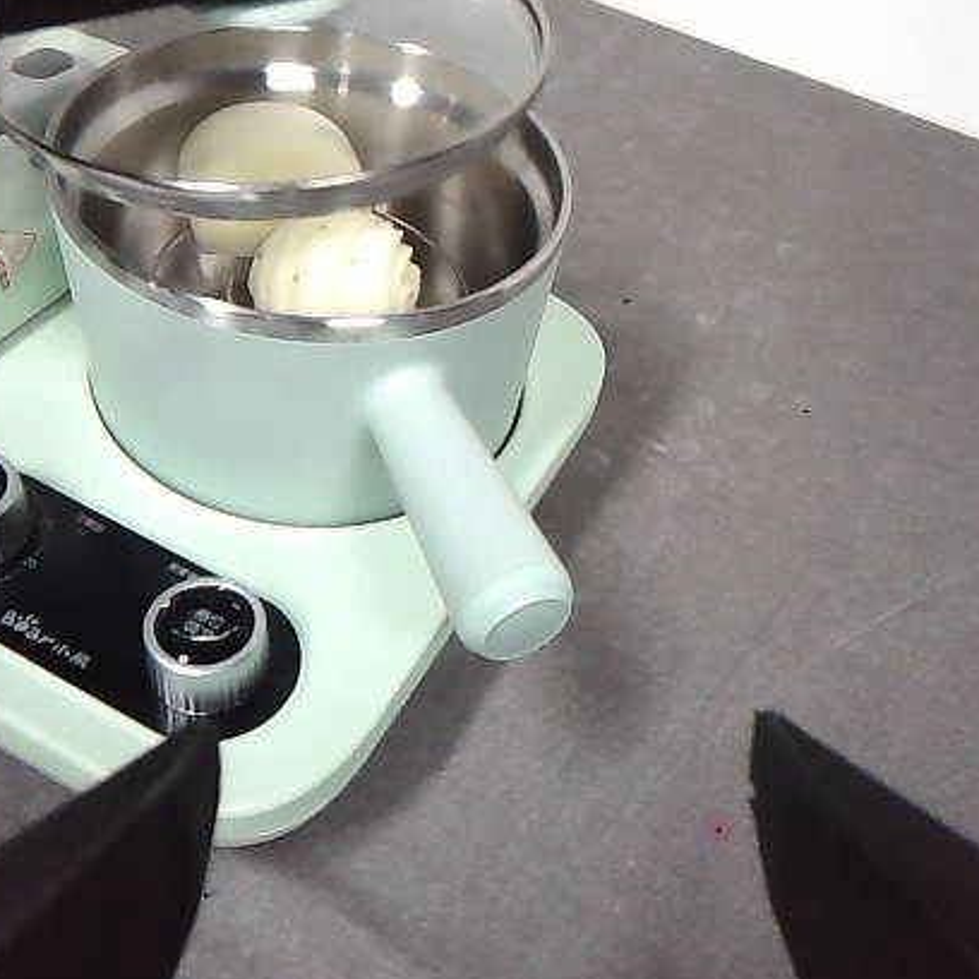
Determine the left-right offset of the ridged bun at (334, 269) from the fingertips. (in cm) left: 5 cm
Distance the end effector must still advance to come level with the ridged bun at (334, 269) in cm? 23 cm
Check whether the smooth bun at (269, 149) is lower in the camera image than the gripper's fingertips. no
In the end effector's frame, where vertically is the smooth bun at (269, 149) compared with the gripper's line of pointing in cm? up: 5 cm
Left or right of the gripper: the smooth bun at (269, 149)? left
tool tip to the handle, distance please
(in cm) 15 cm
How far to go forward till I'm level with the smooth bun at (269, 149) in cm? 27 cm
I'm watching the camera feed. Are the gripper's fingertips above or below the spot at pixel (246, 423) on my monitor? below
